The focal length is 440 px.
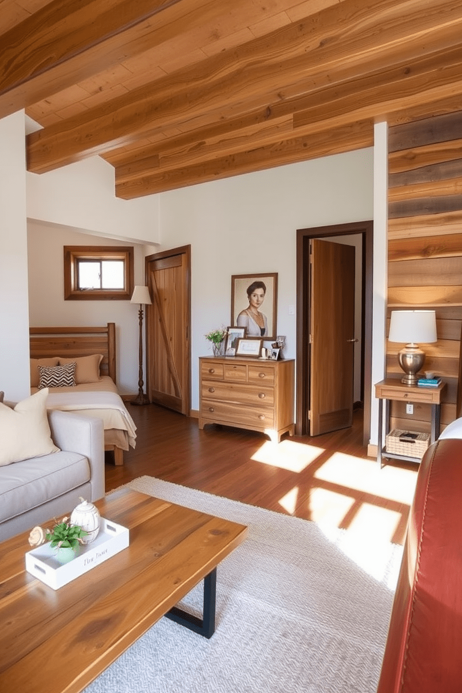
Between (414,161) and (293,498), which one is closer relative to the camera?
(293,498)

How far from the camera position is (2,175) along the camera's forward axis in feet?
11.7

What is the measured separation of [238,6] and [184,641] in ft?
10.3

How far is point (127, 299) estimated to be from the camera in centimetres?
635

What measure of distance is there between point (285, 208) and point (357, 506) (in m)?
3.18

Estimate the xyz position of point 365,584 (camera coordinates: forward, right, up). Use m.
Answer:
(2.03, 0.62, -1.11)

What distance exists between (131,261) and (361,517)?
481 cm

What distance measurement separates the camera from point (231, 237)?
204 inches

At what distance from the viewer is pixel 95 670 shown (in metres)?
1.04

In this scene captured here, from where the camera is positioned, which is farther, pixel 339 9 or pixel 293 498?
pixel 293 498

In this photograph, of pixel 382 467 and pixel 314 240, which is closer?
pixel 382 467

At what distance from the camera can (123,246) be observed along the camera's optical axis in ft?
20.4

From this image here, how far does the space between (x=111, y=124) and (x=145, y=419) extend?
329cm

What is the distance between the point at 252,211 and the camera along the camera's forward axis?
5.01m

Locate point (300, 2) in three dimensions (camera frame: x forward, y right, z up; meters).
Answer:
(2.51, 0.39, 1.94)

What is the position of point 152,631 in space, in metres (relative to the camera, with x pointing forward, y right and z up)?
(1.72, -0.32, -1.13)

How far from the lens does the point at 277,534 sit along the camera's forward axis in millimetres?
2484

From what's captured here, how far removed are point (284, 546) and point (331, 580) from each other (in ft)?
1.14

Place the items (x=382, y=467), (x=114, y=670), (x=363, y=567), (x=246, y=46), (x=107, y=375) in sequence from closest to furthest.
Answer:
(x=114, y=670), (x=363, y=567), (x=246, y=46), (x=382, y=467), (x=107, y=375)

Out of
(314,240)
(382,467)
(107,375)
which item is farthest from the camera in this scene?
(107,375)

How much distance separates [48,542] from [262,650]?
0.89 m

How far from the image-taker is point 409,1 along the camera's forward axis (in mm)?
2188

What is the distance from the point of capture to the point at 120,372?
6414 mm
